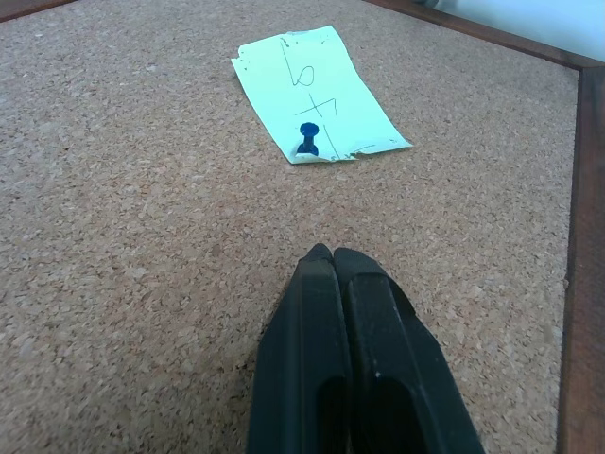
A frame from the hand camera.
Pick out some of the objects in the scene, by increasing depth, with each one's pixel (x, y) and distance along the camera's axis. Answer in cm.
- blue push pin: [308, 130]; 12.6 cm
- green paper note: [289, 79]; 16.7 cm

